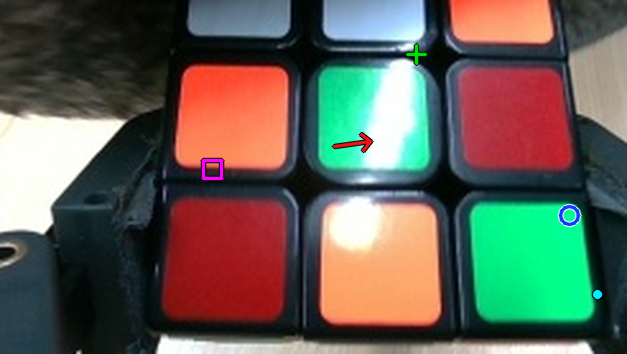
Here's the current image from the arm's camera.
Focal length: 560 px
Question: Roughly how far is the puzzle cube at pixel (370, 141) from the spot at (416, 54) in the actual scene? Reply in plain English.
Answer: I'd say 1.6cm.

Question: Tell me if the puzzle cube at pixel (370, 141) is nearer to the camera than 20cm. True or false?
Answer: True

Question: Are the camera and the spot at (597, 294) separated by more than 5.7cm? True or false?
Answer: True

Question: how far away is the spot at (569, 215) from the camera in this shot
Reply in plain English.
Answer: Its depth is about 7.9cm.

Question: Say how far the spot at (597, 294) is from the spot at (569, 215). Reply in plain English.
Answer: Approximately 1.1cm.

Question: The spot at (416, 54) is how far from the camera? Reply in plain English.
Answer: Its depth is about 8.6cm.

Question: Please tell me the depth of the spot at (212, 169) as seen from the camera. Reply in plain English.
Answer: The spot at (212, 169) sits about 8.2cm away.

